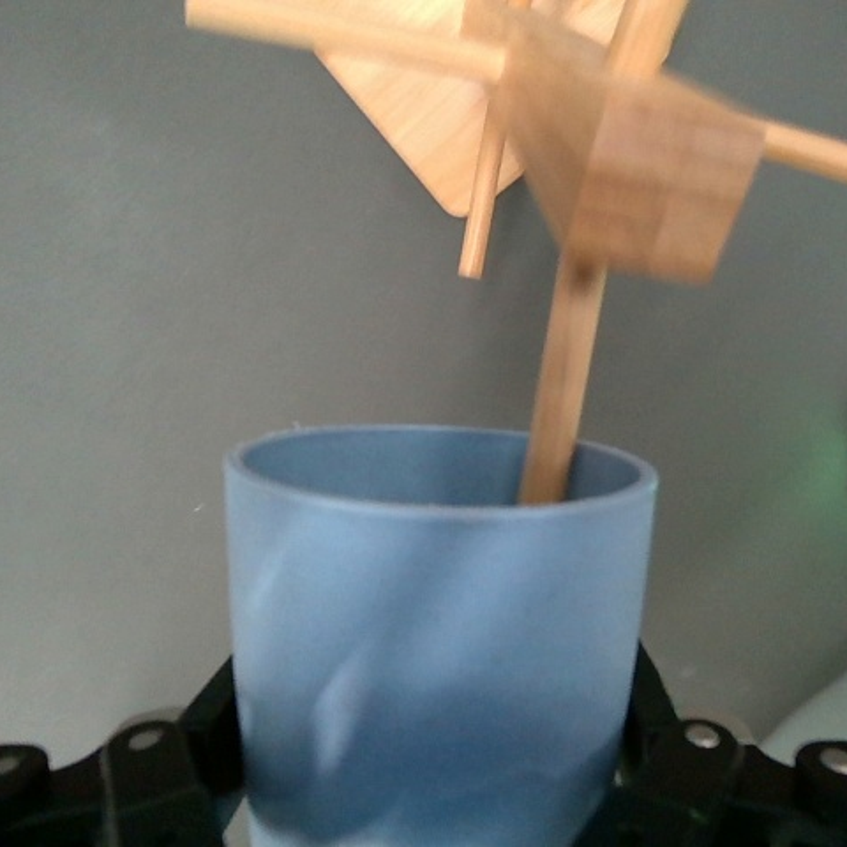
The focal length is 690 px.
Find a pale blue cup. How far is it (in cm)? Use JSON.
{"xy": [436, 634], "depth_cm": 9.4}
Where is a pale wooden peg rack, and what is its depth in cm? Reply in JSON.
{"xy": [639, 163], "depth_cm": 9.4}
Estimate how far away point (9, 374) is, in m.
0.48
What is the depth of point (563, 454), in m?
0.16
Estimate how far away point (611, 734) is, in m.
0.11
